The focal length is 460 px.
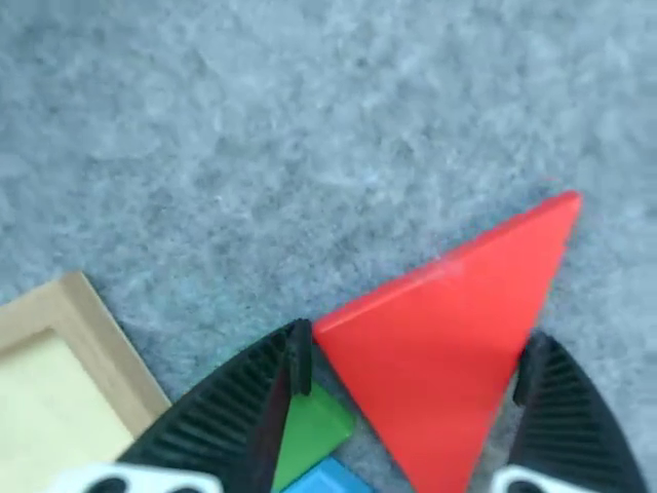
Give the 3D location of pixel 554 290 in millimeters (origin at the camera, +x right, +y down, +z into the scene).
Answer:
(52, 10, 112)

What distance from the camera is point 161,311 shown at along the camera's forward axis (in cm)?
12.9

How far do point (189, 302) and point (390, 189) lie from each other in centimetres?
6.3

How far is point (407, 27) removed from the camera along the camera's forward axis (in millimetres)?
99

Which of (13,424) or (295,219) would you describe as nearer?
(295,219)

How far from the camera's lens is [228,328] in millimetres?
128

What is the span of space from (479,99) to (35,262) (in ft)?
0.406

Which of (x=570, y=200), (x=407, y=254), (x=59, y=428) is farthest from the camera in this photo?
(x=59, y=428)

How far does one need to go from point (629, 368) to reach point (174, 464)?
0.107 m

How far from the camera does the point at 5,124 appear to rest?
0.118m

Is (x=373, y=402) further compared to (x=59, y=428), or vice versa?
(x=59, y=428)

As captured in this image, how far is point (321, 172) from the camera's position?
11.1 centimetres

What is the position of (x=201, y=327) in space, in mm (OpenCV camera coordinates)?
(-39, 22, 129)

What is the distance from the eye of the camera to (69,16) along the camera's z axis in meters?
0.108

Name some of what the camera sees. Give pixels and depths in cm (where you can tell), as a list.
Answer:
- red triangle [452,319]: 10.4 cm
- light blue triangle [329,481]

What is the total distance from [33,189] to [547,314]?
0.136 metres

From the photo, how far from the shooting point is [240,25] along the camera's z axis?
103 millimetres

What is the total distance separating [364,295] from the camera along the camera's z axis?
0.385 ft
